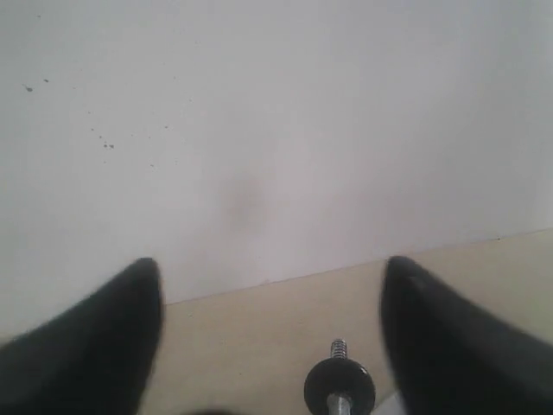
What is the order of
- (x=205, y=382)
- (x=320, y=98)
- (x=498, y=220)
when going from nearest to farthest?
(x=205, y=382)
(x=320, y=98)
(x=498, y=220)

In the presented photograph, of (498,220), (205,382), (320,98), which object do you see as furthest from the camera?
(498,220)

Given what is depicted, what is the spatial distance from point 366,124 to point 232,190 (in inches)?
12.06

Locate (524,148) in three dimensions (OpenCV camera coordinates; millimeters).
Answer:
(616, -99, 1064)

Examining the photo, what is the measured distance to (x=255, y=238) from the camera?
0.842m

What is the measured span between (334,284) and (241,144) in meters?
0.387

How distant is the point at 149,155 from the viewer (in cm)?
70.2

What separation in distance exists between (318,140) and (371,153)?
13.3 cm

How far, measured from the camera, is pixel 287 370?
0.668m

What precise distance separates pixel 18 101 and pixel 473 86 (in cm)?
87.7

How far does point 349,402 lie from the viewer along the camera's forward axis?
0.548 m

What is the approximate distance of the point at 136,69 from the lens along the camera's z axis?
650 mm

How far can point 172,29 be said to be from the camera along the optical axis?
0.653 metres

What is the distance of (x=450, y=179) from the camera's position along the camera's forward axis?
1005 mm

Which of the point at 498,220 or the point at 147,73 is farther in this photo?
the point at 498,220

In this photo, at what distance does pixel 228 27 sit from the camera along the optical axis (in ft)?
2.250

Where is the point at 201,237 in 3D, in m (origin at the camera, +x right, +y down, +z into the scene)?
(-0.137, 0.092, 0.794)

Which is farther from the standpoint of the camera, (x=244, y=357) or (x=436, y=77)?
(x=436, y=77)

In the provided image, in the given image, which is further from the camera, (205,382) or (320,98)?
(320,98)

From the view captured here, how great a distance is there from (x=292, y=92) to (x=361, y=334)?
453mm

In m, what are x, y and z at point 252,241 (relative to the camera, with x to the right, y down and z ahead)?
(-0.044, 0.106, 0.843)

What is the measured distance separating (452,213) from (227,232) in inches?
22.62

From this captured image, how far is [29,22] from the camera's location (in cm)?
58.4
